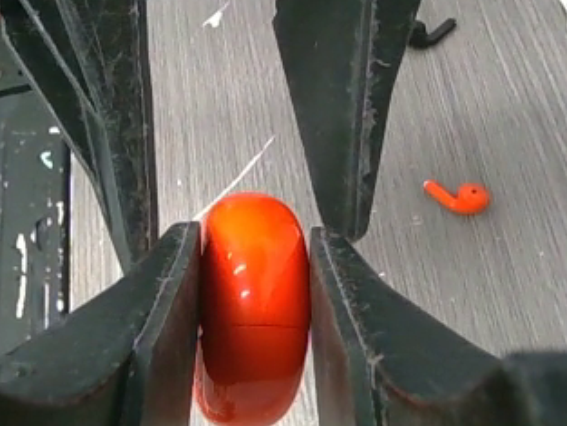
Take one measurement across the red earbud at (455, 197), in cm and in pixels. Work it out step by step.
True size ≈ 3.0 cm
Opposite edges: (429, 196), (489, 200)
Size in the image = √((489 - 429)² + (200 - 196)²) = 60 px
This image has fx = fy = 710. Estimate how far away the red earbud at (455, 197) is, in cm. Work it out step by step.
Distance = focal length · true size / size in the image = 710 · 3.0 / 60 = 35.5 cm
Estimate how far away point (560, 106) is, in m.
0.376
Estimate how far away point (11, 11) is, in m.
0.182
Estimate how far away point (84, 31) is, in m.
0.136
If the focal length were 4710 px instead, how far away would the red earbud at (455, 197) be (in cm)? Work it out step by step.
Distance = focal length · true size / size in the image = 4710 · 3.0 / 60 = 235.5 cm
